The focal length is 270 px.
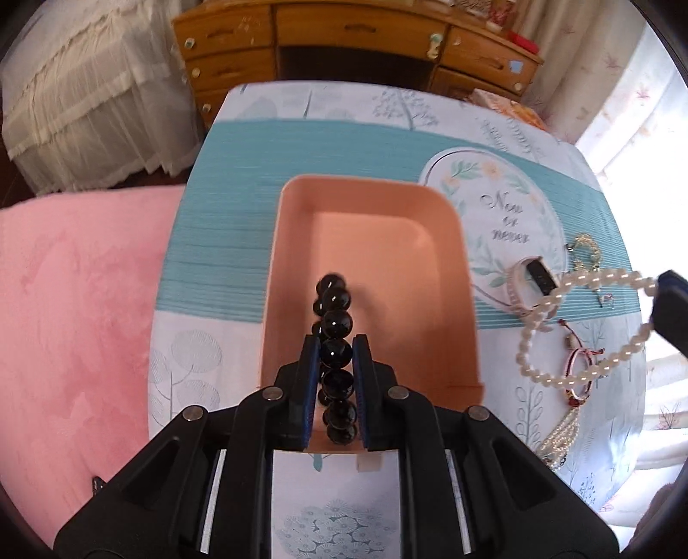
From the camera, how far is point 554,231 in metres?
0.24

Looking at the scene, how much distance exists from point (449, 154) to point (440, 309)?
19.3 cm

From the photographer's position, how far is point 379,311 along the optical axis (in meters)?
0.20

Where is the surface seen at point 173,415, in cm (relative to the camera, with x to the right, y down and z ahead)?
(-13.0, 11.5, 15.6)

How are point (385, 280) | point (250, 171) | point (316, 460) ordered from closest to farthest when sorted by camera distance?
1. point (316, 460)
2. point (385, 280)
3. point (250, 171)

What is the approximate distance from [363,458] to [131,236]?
0.46 metres

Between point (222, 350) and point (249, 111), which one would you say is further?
point (249, 111)

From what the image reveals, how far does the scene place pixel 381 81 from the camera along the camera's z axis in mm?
714

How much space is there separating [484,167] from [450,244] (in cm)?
16.3

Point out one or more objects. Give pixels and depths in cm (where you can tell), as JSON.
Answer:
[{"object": "black bead bracelet", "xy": [334, 320]}, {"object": "pearl bracelet", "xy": [554, 301]}, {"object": "peach tray", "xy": [455, 275], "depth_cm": 18.0}, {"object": "patterned tablecloth", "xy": [241, 181], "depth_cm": 23.8}]

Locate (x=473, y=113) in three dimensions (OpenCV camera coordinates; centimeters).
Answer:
(21.1, -24.2, 31.8)

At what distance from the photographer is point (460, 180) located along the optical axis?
256mm

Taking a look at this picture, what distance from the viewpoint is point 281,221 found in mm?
172

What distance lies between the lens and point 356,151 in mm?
261

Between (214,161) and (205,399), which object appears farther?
(214,161)

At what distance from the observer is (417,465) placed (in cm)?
4.6

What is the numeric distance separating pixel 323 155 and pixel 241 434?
257 millimetres

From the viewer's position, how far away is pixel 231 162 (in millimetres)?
248
